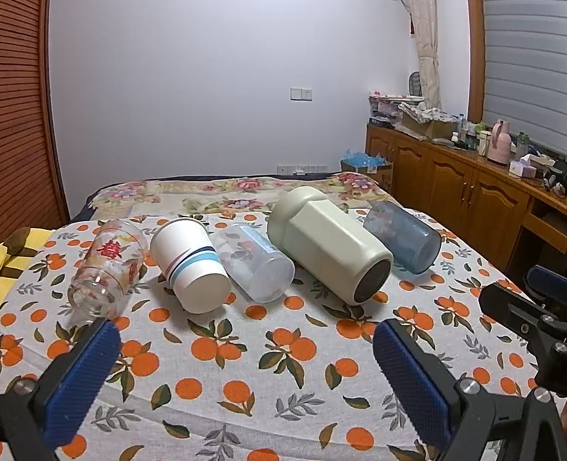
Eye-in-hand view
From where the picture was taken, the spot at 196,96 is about 1.97 m away.
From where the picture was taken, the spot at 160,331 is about 0.25 m away.
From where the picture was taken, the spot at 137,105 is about 1.87 m away.
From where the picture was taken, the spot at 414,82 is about 2.24 m away.
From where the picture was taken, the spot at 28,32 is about 0.65 m away.
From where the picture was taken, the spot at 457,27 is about 1.61 m away.
